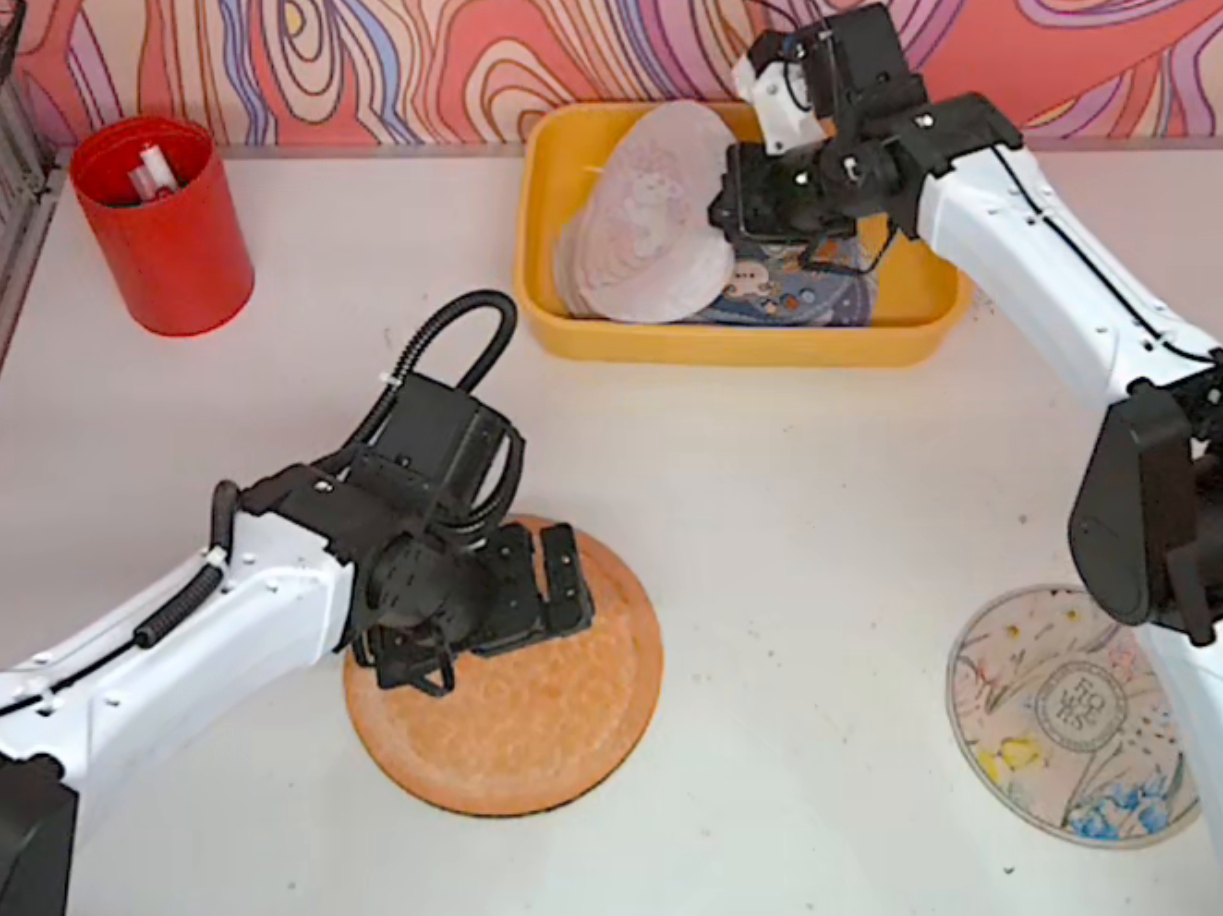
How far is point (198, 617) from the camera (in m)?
0.54
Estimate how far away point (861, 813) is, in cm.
87.1
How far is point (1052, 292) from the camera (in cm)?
67.9
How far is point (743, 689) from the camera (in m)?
0.92
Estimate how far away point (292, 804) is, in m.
0.87
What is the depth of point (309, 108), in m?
1.22
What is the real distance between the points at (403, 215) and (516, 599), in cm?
54.6
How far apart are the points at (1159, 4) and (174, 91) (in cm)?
86.8
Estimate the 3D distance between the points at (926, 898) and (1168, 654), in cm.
27.4
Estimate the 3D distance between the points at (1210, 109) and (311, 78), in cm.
82.1
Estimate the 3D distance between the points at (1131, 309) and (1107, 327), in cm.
1.7
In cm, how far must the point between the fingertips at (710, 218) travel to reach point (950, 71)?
33.2
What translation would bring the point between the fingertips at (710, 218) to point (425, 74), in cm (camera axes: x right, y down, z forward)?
-24.0, -13.7, 18.9
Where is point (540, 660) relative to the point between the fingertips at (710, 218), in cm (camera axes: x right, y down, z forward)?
-12.2, 30.4, -9.1
